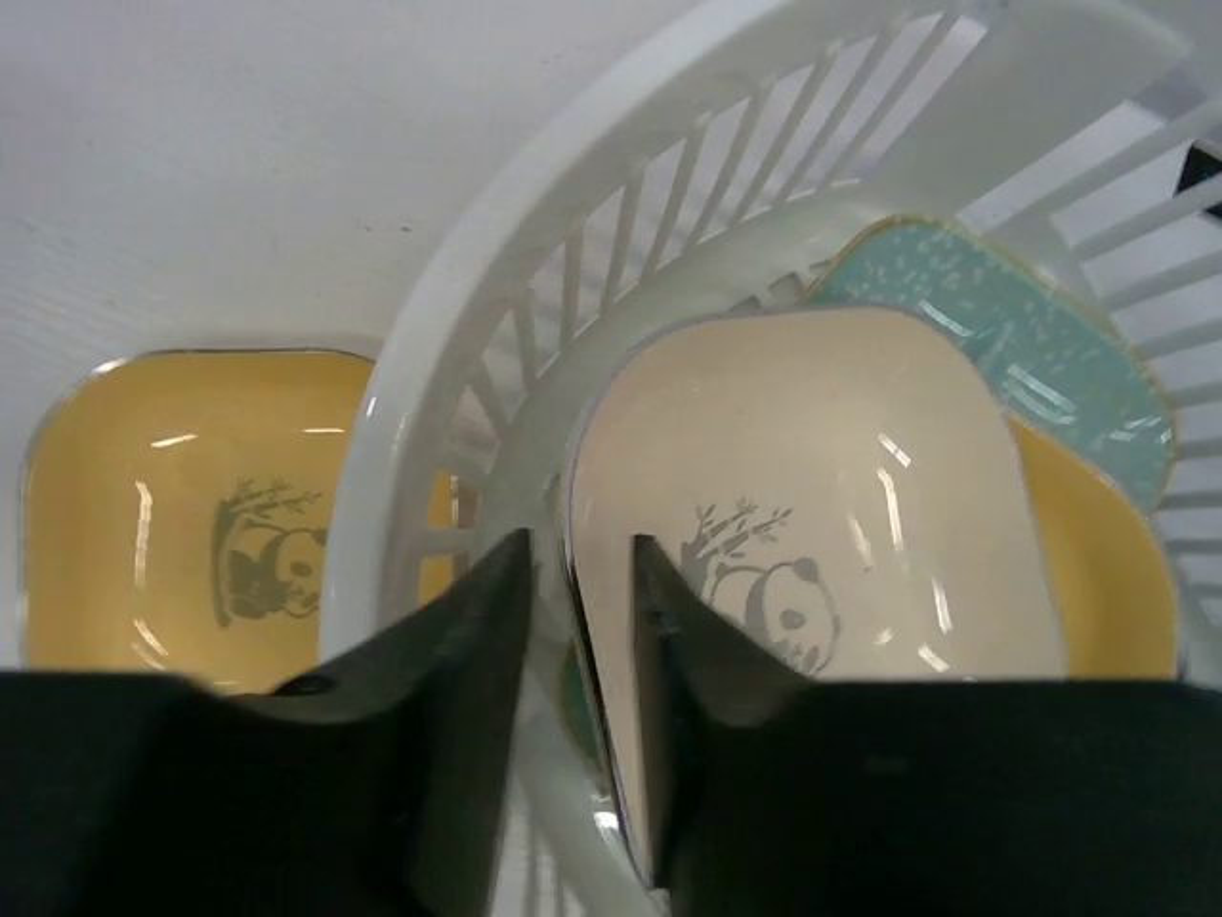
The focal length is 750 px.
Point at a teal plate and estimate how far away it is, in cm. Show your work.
Position in the image: (1022, 335)
Endpoints: (851, 247), (1172, 446)
Size in pixels = √((1172 − 851)² + (446 − 247)²) = 378 px
Real size ≈ 13.3 cm
Distance from the camera = focal length × real size / size in pixels = 750 × 13.3 / 378 = 26.4 cm
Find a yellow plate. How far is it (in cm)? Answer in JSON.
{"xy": [172, 516], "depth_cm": 28.6}
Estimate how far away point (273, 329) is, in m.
0.298
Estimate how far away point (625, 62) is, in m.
0.160
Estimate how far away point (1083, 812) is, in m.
0.031
